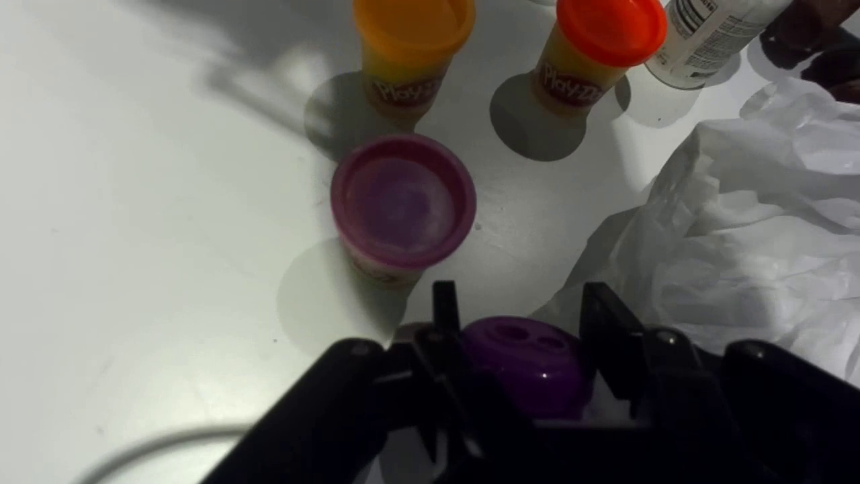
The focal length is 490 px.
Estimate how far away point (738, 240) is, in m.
0.241
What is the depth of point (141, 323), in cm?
19.3
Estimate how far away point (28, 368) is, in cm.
18.2
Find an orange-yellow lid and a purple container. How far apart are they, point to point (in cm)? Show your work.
Orange-yellow lid: pixel (613, 29), depth ~ 22.1 cm
Purple container: pixel (401, 183), depth ~ 17.4 cm
Offset across the image ~ 11.9 cm
Depth offset = 22.1 - 17.4 = 4.7 cm
Distance = sqrt(offset across the image**2 + depth offset**2) = sqrt(11.9**2 + 4.7**2) = 12.8 cm
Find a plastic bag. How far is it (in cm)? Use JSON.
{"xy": [727, 261], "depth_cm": 23.6}
